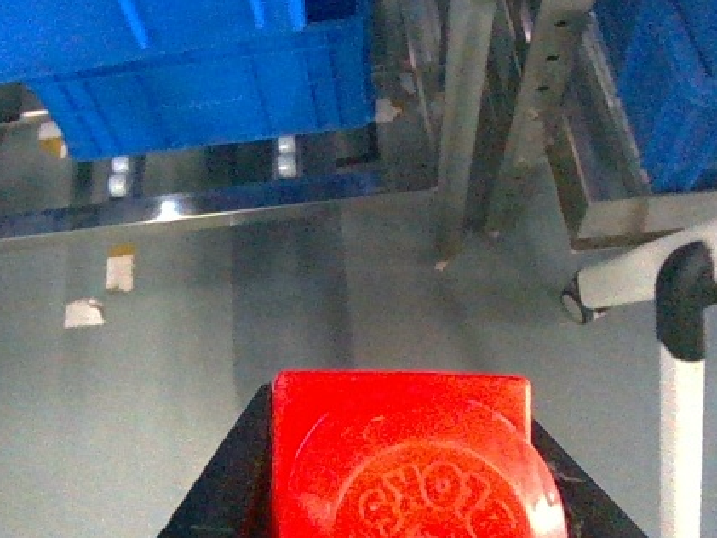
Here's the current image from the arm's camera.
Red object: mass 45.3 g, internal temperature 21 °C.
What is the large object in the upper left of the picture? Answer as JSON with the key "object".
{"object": "blue plastic bin"}
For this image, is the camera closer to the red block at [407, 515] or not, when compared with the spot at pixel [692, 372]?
yes
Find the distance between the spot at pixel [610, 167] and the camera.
743mm
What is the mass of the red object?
The red object has a mass of 45.3 g.
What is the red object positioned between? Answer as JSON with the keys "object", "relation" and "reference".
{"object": "red object", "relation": "between", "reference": "black gripper fingers"}
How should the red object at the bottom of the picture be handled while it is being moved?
Keep a steady, gentle grip on its sides and move it slowly so that it doesn't slip or get crushed.
